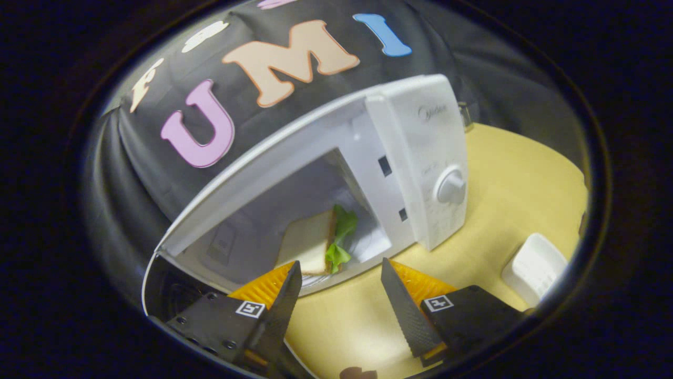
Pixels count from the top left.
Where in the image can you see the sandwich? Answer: (316, 242)
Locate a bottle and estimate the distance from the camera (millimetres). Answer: No bottle in view.
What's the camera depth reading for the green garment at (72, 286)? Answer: Can't see any green garment.
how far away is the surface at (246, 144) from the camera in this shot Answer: 444 mm.
